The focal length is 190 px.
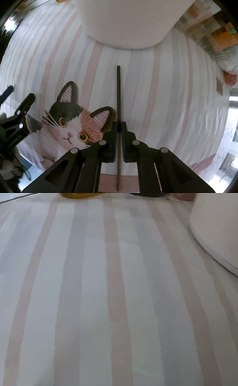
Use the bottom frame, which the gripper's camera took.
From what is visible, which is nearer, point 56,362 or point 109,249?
point 56,362

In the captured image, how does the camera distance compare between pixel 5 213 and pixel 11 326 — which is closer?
pixel 11 326

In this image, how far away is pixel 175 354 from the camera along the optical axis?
4.15 inches

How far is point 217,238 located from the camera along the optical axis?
6.44 inches

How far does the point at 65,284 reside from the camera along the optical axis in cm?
13.8

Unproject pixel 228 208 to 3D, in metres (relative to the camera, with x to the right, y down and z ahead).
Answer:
(0.098, -0.081, 0.138)

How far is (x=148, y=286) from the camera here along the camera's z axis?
0.139 m

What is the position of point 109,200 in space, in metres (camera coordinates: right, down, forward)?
(-0.011, -0.125, 0.237)

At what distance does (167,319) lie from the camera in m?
0.122

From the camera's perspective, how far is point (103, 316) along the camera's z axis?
4.75 inches

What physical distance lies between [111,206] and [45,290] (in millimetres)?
148

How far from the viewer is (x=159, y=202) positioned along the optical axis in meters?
0.245

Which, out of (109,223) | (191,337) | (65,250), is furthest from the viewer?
(109,223)

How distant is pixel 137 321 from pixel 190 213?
0.176m

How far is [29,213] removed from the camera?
8.61 inches

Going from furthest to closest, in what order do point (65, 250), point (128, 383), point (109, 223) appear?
point (109, 223)
point (65, 250)
point (128, 383)

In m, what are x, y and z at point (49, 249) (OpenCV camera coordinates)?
(-0.064, -0.040, 0.165)

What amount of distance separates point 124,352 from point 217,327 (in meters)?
0.072

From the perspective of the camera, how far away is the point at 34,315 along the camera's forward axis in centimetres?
11.9

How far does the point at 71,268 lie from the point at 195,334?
0.106m

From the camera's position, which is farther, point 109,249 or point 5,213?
point 5,213

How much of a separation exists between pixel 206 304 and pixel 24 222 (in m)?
0.221

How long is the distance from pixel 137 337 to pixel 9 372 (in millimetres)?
84
